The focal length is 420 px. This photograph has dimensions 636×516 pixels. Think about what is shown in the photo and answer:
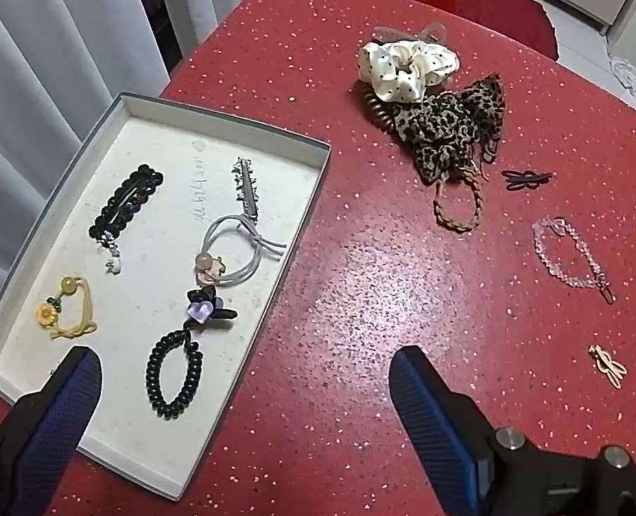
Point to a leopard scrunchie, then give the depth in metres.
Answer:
(451, 127), 0.352 metres

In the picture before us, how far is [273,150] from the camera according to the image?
1.193 ft

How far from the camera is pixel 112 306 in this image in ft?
1.02

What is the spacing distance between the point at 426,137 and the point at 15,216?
0.50 meters

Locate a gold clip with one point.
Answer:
(610, 366)

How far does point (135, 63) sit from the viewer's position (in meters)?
0.55

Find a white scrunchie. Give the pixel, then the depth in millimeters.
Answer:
(406, 65), 375 millimeters

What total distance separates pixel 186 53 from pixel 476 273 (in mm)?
689

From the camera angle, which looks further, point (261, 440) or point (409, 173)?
point (409, 173)

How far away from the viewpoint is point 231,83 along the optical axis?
1.318 feet

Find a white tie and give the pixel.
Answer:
[238,250]

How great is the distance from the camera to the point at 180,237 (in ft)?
1.10

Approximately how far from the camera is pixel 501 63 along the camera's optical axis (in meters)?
0.44

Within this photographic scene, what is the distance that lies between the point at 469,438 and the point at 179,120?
1.200 ft

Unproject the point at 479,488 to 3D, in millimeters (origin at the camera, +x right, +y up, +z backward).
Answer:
(35, -47, -73)

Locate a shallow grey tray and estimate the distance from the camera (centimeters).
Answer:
(310, 199), 32.2 centimeters

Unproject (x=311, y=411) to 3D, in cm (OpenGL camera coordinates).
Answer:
(-0.2, -11.3, -29.9)

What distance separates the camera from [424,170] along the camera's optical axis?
14.44 inches

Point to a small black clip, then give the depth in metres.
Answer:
[525, 179], 0.376 metres

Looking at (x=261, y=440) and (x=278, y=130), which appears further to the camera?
(x=278, y=130)

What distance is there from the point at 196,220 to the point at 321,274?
11.3 cm

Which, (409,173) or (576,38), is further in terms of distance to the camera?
(576,38)

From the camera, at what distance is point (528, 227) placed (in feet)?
1.19
